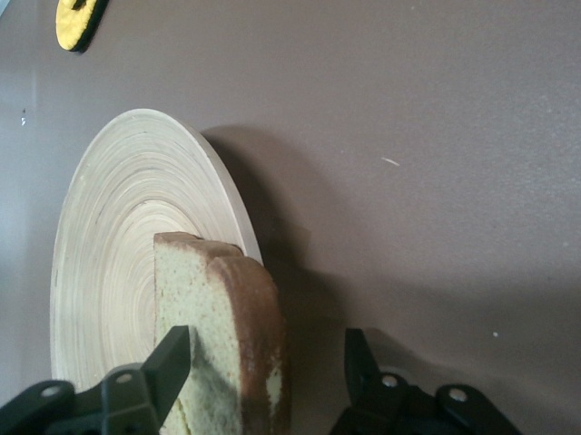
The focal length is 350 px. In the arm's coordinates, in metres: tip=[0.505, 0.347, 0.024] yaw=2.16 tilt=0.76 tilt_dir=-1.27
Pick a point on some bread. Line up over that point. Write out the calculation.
Bread: at (214, 290)
Going straight down, the gripper lands at: (269, 346)
Offset right in the picture ≈ 0.011 m, ignoring height (the point only appears left of the landing spot because of the viewpoint)
Offset up in the picture ≈ 0.030 m
Picture right, in the arm's axes = (cos(yaw), sin(yaw)) = (cos(2.16), sin(2.16)) = (-0.556, 0.831)
Picture up, in the arm's axes = (-sin(yaw), cos(yaw)) = (-0.831, -0.556)
Move = offset right × picture right + offset up × picture up = 0.011 × (-0.556, 0.831) + 0.030 × (-0.831, -0.556) = (-0.031, -0.008) m
New position = tip + move = (0.505, 0.347) + (-0.031, -0.008) = (0.474, 0.339) m
Distance to move = √((-0.031)² + (-0.008)²) = 0.032 m
Lined up already (within 0.02 m)? 0.032 ≥ 0.02, so no
